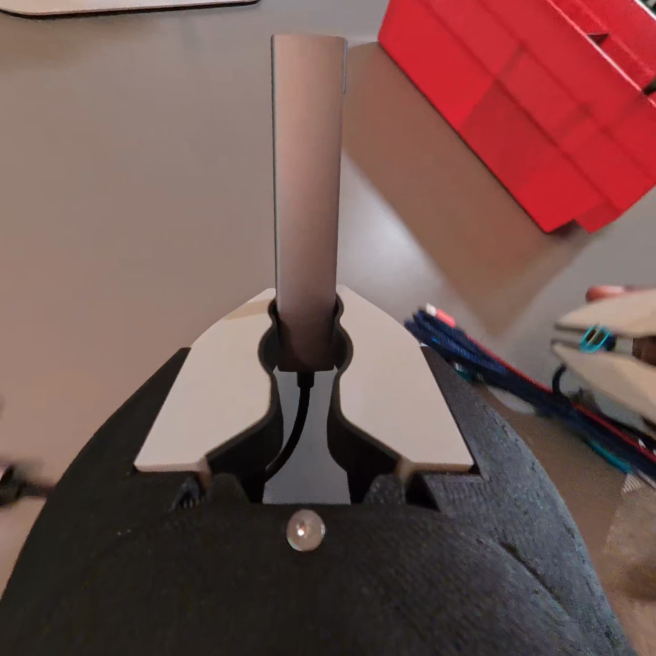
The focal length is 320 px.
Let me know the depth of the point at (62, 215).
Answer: 15.2 cm
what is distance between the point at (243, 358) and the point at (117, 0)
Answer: 30.4 cm
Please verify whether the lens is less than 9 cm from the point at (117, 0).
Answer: Nope
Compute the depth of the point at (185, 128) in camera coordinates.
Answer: 19.8 cm
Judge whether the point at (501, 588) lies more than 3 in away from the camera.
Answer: Nope
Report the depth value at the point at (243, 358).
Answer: 8.9 cm
